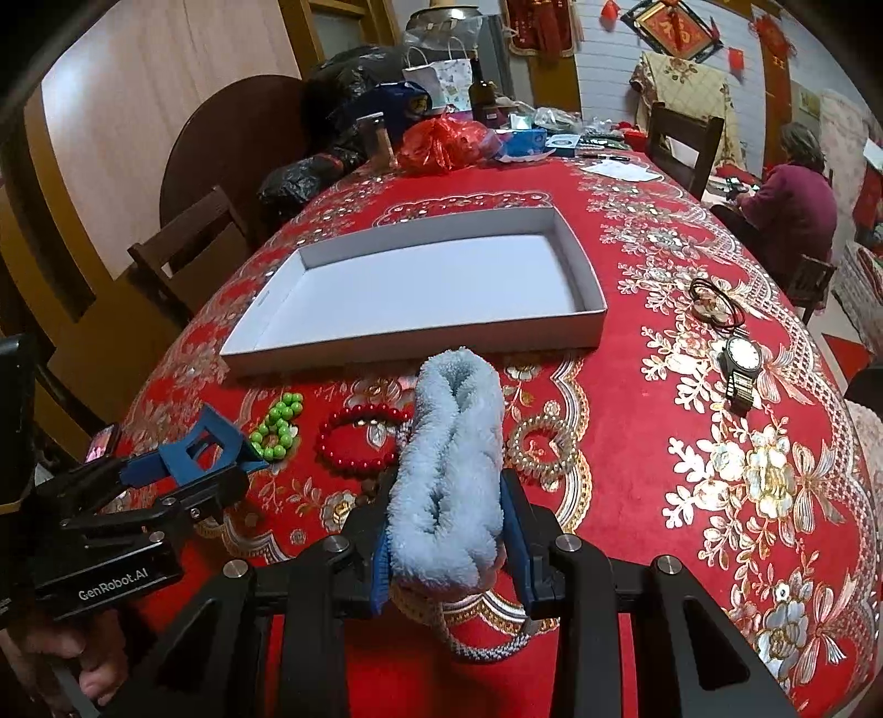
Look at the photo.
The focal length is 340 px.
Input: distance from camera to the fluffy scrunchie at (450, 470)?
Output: 9.9 cm
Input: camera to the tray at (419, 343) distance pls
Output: 24.4 cm
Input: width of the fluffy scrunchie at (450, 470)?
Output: 3.1 cm
